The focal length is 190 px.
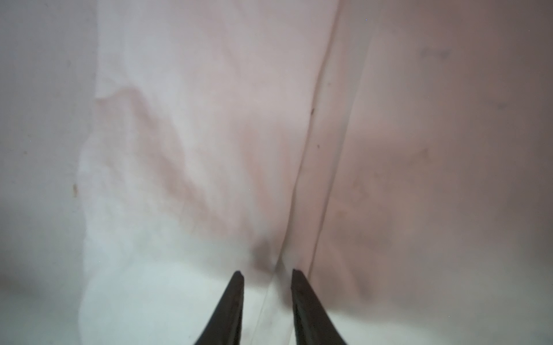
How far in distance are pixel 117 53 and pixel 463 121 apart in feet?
0.561

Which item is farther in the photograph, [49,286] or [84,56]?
[49,286]

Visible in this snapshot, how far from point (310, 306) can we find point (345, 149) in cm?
6.5

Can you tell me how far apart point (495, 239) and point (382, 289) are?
55mm

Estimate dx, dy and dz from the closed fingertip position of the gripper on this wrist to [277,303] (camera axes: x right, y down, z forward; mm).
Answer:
(8, 24, 22)

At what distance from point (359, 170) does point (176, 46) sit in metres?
0.108

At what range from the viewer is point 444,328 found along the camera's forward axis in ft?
0.332

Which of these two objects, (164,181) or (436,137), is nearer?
(436,137)

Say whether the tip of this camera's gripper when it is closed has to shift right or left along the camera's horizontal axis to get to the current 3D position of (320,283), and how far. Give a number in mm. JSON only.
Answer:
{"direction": "right", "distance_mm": 32}

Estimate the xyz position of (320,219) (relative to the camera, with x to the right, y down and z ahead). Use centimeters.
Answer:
(2.9, 2.4, 10.4)

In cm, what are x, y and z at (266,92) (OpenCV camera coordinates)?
(0.0, -3.6, 9.4)

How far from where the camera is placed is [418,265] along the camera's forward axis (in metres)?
0.099

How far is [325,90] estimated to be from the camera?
91 mm

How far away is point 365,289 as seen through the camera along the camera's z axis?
106mm

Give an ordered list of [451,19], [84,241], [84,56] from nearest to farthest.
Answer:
[451,19]
[84,56]
[84,241]

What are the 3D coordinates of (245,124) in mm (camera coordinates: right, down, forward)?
(-11, -22, 99)

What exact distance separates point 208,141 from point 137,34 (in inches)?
2.47

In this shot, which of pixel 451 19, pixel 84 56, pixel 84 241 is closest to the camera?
pixel 451 19

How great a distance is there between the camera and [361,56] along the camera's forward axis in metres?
0.087

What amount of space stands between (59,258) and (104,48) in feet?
0.453

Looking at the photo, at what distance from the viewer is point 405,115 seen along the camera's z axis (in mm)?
88

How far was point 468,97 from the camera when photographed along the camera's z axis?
83 mm

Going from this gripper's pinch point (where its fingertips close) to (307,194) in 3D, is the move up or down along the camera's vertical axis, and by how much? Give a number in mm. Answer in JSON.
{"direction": "up", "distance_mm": 39}

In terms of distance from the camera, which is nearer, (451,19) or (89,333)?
(451,19)

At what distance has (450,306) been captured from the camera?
9.9 cm

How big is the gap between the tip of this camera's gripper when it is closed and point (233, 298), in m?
0.024

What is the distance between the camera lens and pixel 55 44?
0.112 metres
